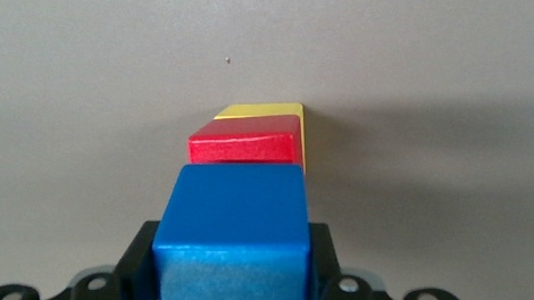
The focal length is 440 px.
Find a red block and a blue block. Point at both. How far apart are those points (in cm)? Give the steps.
Red block: at (248, 138), depth ≈ 18.9 cm
Blue block: at (233, 234), depth ≈ 13.7 cm
Offset across the image ≈ 2.4 cm
Depth offset = 18.9 - 13.7 = 5.2 cm
Total distance = √(offset across the image² + depth offset²) = √(2.4² + 5.2²) = 5.7 cm
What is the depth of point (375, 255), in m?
0.30
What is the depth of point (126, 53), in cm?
30.3
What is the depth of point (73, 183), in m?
0.32
